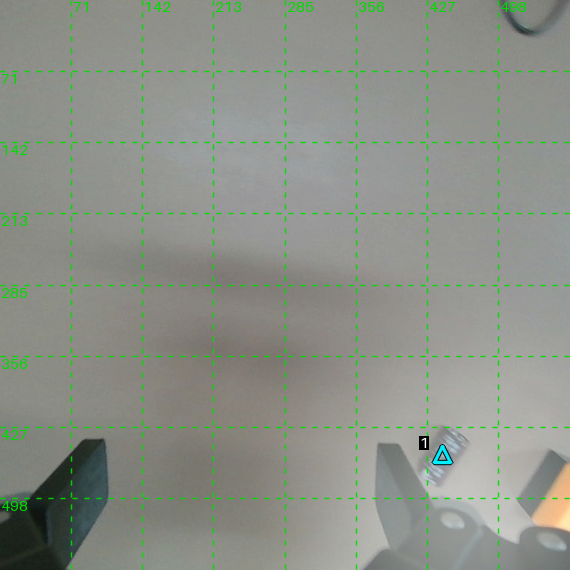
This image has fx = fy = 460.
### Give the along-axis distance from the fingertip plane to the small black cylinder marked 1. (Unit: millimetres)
About 323 millimetres, forward only.

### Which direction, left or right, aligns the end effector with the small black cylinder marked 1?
Confirmed: right.

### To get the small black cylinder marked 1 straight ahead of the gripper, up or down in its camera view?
Should be down.

